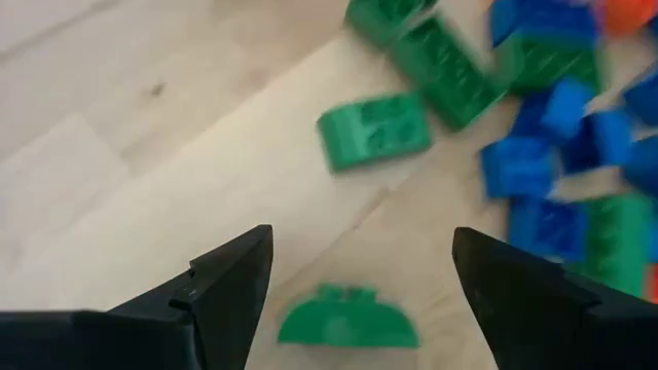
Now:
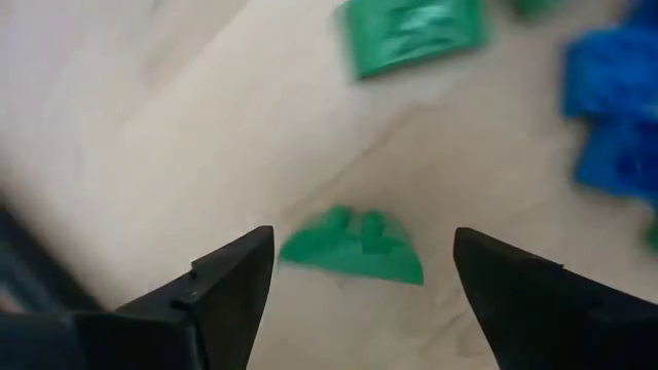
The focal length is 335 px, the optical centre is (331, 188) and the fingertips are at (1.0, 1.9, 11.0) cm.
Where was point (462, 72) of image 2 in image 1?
[414, 167]
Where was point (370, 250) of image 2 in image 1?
[365, 317]
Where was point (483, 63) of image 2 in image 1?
[428, 161]
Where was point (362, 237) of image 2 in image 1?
[355, 306]
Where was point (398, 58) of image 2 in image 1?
[372, 151]
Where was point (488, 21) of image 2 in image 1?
[431, 130]
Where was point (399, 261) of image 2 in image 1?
[392, 326]
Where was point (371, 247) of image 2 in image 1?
[366, 313]
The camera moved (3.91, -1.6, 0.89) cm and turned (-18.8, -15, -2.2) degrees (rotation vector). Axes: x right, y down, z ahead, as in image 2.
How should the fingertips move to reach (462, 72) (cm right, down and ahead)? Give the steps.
Match in image 1: (414, 167)
Lens distortion: small
Corrected for the turn = (414, 167) rotated by (18.8, 15, 2.2) degrees = (532, 46)
Disparity in x = 532 − 462 = 70 px
Pixels from centre = 532 − 331 = 201 px
Depth = (focal length × move right − pixels from centre × move ahead) ÷ disparity = (335 × 3.91 − 201 × 0.89) ÷ 70 = (1309.85 − 178.89) ÷ 70 = 1130.96 ÷ 70 = 16.2 cm
Right of the camera = (x − centre x) × depth ÷ focal length = (462 − 331) × 16.2 ÷ 335 = 6.3 cm
Down from the camera = (y − centre y) × depth ÷ focal length = (72 − 188) × 16.2 ÷ 335 = -5.6 cm
Offset = (right, down, depth) − fingertips = (6.3, -5.6, 16.2) − (1.0, 1.9, 11.0) = (5.3, -7.5, 5.2) cm
If I closed now, would that point be between the fingertips? no
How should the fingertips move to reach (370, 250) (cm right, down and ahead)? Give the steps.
Match in image 1: (365, 317)
Lens distortion: small
Corrected for the turn = (365, 317) rotated by (18.8, 15, 2.2) degrees = (450, 207)
Disparity in x = 450 − 370 = 80 px
Pixels from centre = 450 − 331 = 119 px
Depth = (focal length × move right − pixels from centre × move ahead) ÷ disparity = (335 × 3.91 − 119 × 0.89) ÷ 80 = (1309.85 − 105.91) ÷ 80 = 1203.94 ÷ 80 = 15.0 cm
Right of the camera = (x − centre x) × depth ÷ focal length = (370 − 331) × 15.0 ÷ 335 = 1.7 cm
Down from the camera = (y − centre y) × depth ÷ focal length = (250 − 188) × 15.0 ÷ 335 = 2.8 cm
Offset = (right, down, depth) − fingertips = (1.7, 2.8, 15.0) − (1.0, 1.9, 11.0) = (0.7, 0.9, 4.0) cm
If I closed now, would that point be between the fingertips? no
